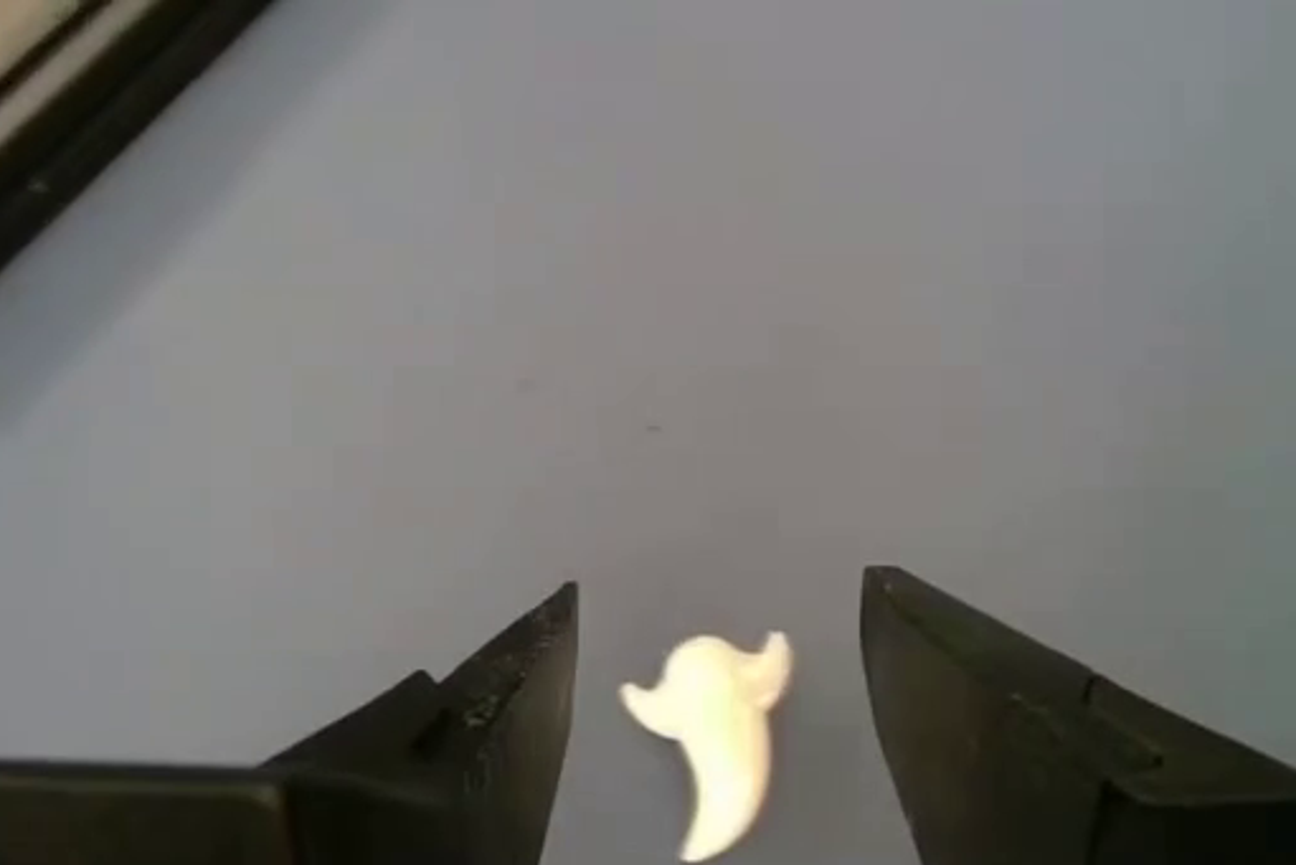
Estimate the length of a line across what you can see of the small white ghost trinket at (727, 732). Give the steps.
True size ≈ 2.9 cm
Edges: (693, 638), (758, 815)
Size in the image = √((758 - 693)² + (815 - 638)²) = 189 px
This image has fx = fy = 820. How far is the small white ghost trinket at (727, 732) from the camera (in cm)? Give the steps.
Distance from the camera = focal length · true size / size in the image = 820 · 2.9 / 189 = 12.6 cm
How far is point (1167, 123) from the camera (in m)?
0.169
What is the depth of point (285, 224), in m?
0.172
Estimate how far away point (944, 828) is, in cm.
8.1
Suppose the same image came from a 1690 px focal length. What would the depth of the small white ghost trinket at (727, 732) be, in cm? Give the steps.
Distance from the camera = focal length · true size / size in the image = 1690 · 2.9 / 189 = 25.9 cm
